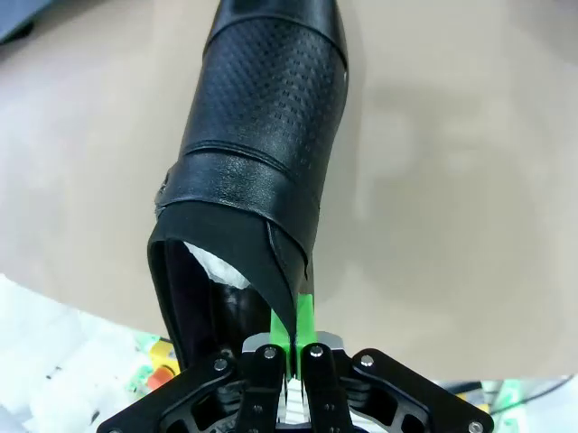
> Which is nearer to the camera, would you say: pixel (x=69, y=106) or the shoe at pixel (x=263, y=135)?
the shoe at pixel (x=263, y=135)
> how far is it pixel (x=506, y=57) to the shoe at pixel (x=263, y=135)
I'd say 0.205 m.
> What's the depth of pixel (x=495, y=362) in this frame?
That's 0.254 m.
